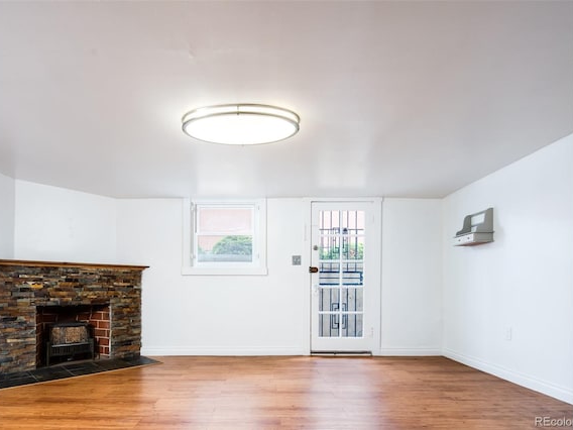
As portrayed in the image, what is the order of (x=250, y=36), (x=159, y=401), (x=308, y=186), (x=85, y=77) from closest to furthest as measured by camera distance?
(x=250, y=36)
(x=85, y=77)
(x=159, y=401)
(x=308, y=186)

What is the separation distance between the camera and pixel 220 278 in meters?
6.52

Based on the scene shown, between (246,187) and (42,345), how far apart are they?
287 cm

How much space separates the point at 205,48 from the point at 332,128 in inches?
55.5

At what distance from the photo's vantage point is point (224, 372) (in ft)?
17.3

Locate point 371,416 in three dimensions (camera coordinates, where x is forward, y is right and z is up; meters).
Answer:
(3.69, 0.64, -1.51)

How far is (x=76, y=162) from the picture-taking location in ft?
14.4

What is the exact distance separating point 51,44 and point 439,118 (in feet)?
7.30

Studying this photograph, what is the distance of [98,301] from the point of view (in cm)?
578

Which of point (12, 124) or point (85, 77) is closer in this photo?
point (85, 77)

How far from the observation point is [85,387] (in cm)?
456

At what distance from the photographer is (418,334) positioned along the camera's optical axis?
21.3 feet

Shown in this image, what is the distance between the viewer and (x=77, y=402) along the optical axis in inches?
159

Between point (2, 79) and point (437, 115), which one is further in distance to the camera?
point (437, 115)

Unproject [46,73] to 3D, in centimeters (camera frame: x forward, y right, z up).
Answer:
(235, -116, 68)

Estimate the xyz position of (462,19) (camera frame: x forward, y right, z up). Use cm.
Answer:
(185, 66, 73)

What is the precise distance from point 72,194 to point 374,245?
3.90 m

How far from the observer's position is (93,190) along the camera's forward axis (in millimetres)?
5961

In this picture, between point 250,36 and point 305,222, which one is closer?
point 250,36

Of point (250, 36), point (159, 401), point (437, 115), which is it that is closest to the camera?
point (250, 36)

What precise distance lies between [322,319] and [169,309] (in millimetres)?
2021

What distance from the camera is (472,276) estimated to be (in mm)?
5599

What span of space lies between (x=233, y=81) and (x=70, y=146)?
78.0 inches
